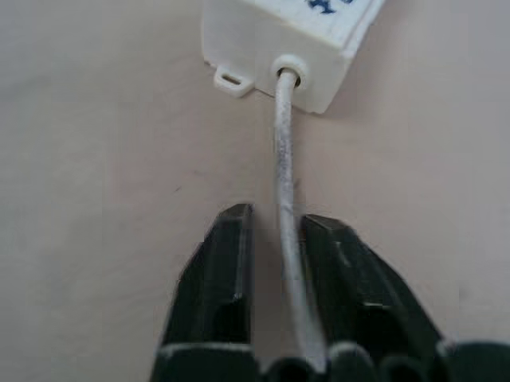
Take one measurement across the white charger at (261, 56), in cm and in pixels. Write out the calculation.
Physical size ≈ 5.2 cm
Endpoints: (204, 56), (354, 56)
Apparent size = 354 − 204 = 150 px
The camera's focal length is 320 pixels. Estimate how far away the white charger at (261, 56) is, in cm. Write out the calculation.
Distance = focal length × physical size / apparent size = 320 × 5.2 / 150 = 11.1 cm
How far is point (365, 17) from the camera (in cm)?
11.1
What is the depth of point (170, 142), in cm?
11.4
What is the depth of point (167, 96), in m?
0.120
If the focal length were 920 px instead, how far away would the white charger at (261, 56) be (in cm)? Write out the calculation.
Distance = focal length × physical size / apparent size = 920 × 5.2 / 150 = 31.9 cm
